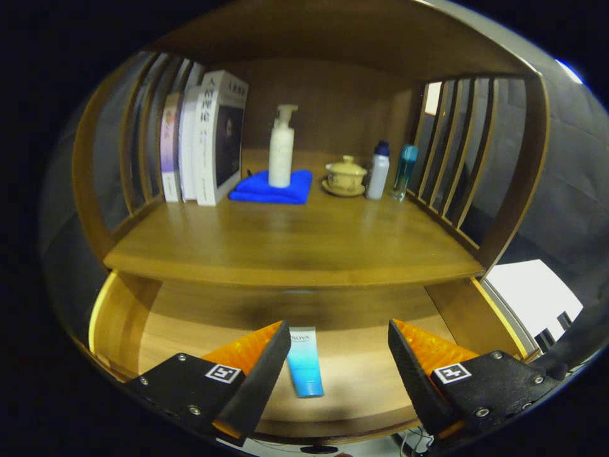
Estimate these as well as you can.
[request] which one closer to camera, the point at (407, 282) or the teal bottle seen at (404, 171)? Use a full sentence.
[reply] Of the point at (407, 282) and the teal bottle seen at (404, 171), the lower depth value goes to the point at (407, 282).
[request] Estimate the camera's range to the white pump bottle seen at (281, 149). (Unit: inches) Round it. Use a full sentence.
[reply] Relative to the camera, the white pump bottle seen at (281, 149) sits at a depth of 14 in.
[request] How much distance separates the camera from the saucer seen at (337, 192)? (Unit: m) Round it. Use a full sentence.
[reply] The range from the camera to the saucer seen at (337, 192) is 0.39 m.
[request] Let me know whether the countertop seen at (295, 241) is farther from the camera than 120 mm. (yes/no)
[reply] Yes.
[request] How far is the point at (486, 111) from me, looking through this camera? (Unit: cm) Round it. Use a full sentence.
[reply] Looking through the camera, the point at (486, 111) is about 17 cm away.
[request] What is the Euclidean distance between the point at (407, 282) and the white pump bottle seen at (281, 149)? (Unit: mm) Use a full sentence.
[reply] Going straight from the point at (407, 282) to the white pump bottle seen at (281, 149) covers 312 mm.
